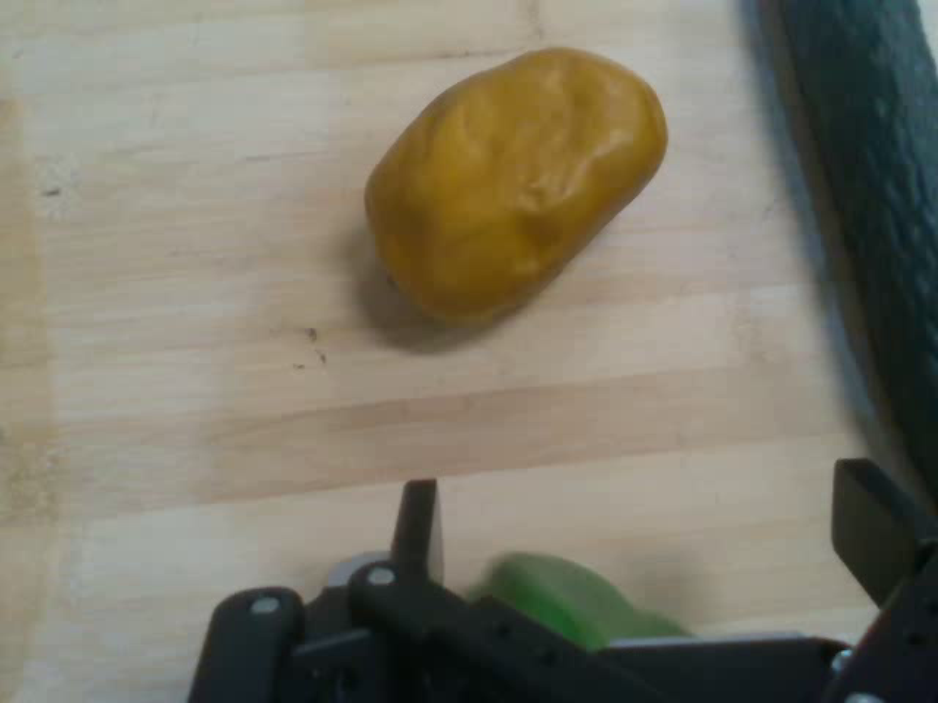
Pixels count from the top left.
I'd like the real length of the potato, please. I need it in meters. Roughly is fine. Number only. 0.09
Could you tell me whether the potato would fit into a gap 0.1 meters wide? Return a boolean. true
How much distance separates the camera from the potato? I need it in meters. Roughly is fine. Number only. 0.23
